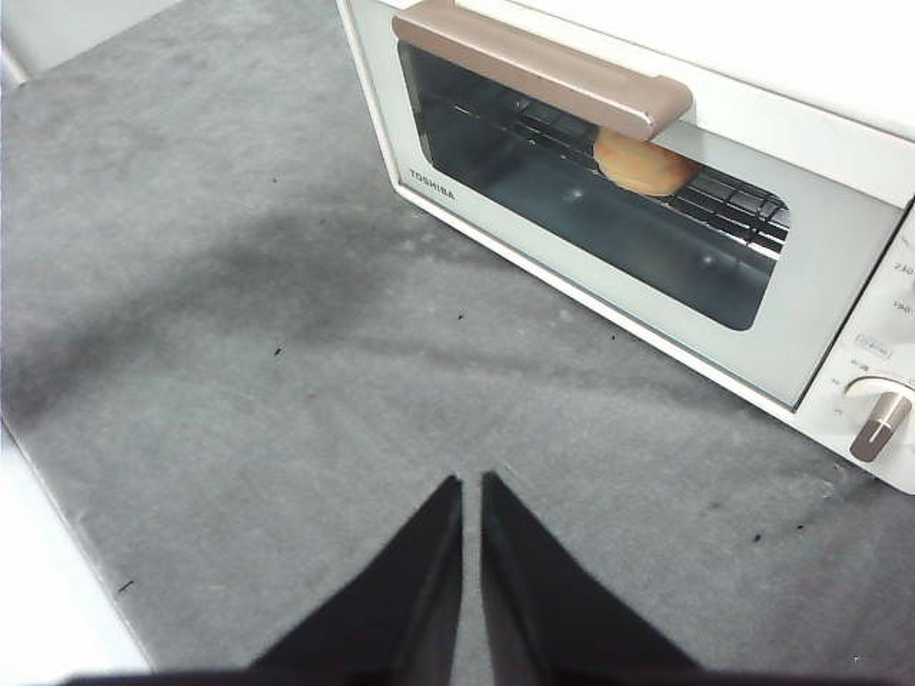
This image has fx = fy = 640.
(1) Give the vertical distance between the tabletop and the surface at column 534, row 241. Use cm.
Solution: Relative to the tabletop, the height of the surface at column 534, row 241 is 4.0 centimeters.
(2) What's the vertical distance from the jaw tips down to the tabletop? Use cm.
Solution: To bring its tips level with the tabletop, the hand must descend 21.7 centimeters.
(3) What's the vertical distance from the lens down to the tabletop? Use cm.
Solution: The camera is 33.4 centimeters above the tabletop.
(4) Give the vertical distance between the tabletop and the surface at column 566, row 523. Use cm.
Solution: Measured up from the tabletop, the surface at column 566, row 523 is at 0.0 centimeters.
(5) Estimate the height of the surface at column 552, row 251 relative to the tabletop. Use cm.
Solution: Measured up from the tabletop, the surface at column 552, row 251 is at 3.8 centimeters.
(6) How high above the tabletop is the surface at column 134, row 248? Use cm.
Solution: Measured up from the tabletop, the surface at column 134, row 248 is at 0.0 centimeters.
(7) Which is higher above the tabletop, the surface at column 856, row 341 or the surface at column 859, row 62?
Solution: The one that's higher is the surface at column 859, row 62.
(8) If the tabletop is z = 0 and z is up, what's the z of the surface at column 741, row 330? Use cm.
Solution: The surface at column 741, row 330 is 6.9 centimeters above the tabletop.
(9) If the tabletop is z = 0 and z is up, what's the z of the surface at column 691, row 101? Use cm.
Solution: Measured up from the tabletop, the surface at column 691, row 101 is at 18.1 centimeters.
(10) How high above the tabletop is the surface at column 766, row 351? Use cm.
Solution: Relative to the tabletop, the height of the surface at column 766, row 351 is 6.5 centimeters.
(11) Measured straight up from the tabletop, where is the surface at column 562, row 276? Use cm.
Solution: Relative to the tabletop, the height of the surface at column 562, row 276 is 2.2 centimeters.
